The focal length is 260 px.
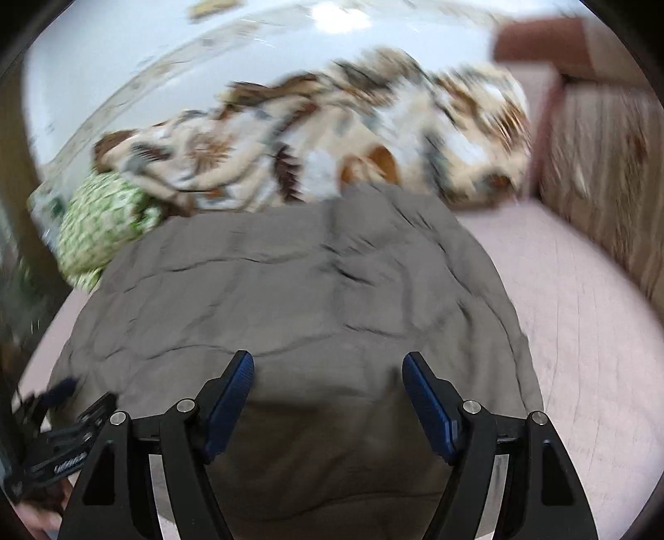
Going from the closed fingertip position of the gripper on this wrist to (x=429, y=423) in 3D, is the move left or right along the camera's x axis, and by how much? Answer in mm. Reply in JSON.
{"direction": "right", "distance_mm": 34}

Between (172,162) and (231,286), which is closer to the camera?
(231,286)

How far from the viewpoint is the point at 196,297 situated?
18.9 centimetres

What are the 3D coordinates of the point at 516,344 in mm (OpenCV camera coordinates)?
(112, 35, 119)

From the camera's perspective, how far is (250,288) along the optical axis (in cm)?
18.9

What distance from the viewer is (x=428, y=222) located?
0.742ft

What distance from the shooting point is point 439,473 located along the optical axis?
0.09 metres

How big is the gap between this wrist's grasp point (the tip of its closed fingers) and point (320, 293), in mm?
58

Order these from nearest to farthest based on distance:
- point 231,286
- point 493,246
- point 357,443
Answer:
1. point 357,443
2. point 231,286
3. point 493,246

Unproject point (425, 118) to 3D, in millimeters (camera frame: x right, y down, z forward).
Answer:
(178, -305, 365)

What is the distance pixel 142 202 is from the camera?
40.9 centimetres

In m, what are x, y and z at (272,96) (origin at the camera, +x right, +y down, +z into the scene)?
(-0.120, -0.411, 0.431)

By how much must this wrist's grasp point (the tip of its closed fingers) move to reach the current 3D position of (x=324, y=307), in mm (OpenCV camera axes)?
(-3, -23, 36)

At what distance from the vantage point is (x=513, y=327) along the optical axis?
13.0 centimetres

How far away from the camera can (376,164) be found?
1.274 ft

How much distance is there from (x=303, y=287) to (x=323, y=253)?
45 millimetres

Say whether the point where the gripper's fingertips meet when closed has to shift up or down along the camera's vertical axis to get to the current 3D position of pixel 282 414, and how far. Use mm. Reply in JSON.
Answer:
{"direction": "down", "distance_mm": 27}

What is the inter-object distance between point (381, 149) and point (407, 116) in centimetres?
9.2

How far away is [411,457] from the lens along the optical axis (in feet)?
0.30

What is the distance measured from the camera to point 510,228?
0.36 m

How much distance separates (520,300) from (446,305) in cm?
17.0

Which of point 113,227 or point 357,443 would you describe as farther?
point 113,227

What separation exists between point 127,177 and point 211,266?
1.372ft

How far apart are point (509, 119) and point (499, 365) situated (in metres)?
0.51

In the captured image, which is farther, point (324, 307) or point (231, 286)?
point (231, 286)

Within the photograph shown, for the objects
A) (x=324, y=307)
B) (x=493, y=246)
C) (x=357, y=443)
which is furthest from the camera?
(x=493, y=246)

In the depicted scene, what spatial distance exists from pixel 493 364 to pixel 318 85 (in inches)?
22.21
